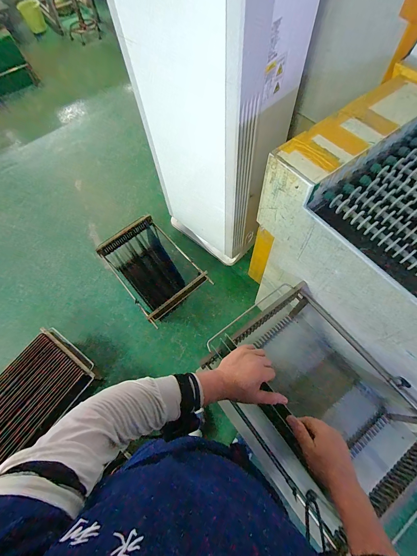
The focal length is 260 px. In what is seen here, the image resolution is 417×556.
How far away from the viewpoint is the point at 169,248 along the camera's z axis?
5.877 feet

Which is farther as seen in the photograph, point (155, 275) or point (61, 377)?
point (155, 275)

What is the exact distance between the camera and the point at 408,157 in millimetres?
711

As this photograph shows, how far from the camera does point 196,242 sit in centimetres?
192.6

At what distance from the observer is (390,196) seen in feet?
2.143

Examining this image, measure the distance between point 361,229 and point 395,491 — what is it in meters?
0.652

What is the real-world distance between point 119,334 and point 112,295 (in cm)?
29.1

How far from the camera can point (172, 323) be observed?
161.4cm

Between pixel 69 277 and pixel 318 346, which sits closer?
pixel 318 346

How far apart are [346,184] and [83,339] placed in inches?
64.89

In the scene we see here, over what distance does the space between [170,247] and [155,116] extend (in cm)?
82.1

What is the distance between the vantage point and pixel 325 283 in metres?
0.749

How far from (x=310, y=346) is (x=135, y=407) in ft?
2.543

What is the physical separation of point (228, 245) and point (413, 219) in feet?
3.306

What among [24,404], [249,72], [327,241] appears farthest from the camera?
[24,404]

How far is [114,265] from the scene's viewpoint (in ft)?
5.396

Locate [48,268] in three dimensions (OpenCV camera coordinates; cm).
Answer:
(-117.1, -6.6, 188.4)

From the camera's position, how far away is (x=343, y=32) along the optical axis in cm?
86.6

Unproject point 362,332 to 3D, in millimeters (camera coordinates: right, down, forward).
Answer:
(454, 159, 755)

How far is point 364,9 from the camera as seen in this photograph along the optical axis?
2.601 feet

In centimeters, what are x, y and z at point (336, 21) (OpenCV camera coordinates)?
(42.7, -85.6, 85.6)

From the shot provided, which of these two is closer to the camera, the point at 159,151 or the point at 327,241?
the point at 327,241

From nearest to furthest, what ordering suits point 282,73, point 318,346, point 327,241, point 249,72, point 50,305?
point 327,241, point 249,72, point 282,73, point 318,346, point 50,305
